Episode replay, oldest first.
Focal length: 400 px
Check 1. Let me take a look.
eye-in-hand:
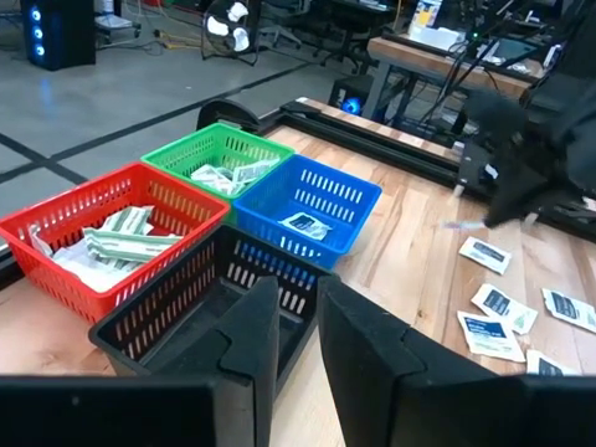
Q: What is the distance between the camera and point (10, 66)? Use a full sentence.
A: The photo places point (10, 66) at a depth of 279.3 centimetres.
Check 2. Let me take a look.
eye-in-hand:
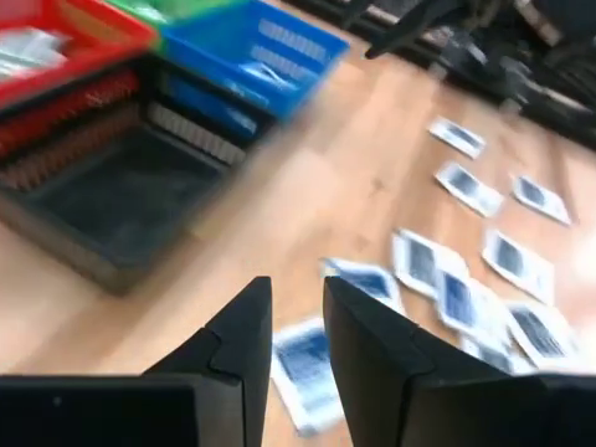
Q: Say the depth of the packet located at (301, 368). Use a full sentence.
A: Seen from the camera, the packet located at (301, 368) lies at a depth of 20.3 centimetres.
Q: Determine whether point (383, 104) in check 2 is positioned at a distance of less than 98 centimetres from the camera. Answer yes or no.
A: Yes.
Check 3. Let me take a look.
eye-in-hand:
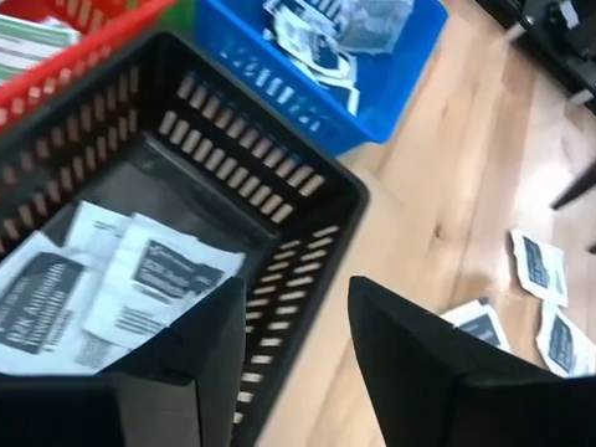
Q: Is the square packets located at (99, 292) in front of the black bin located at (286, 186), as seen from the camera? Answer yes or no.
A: Yes.
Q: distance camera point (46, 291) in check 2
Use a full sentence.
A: Point (46, 291) in check 2 lies at roughly 18.3 centimetres from the camera.
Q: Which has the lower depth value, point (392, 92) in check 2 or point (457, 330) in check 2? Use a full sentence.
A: Of point (392, 92) in check 2 and point (457, 330) in check 2, nearest the camera position is point (457, 330) in check 2.
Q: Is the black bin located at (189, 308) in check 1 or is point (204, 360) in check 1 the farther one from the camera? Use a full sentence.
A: Of the black bin located at (189, 308) in check 1 and point (204, 360) in check 1, the more distant from the viewpoint is the black bin located at (189, 308) in check 1.
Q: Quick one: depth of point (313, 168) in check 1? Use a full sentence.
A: From the lens, point (313, 168) in check 1 is about 47.7 centimetres away.
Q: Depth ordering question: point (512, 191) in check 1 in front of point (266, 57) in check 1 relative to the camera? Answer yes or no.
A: Yes.
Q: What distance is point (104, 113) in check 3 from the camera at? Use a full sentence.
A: The estimated depth of point (104, 113) in check 3 from the camera is 14.7 centimetres.
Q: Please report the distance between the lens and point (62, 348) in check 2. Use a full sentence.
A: Point (62, 348) in check 2 lies at roughly 16.9 centimetres from the camera.
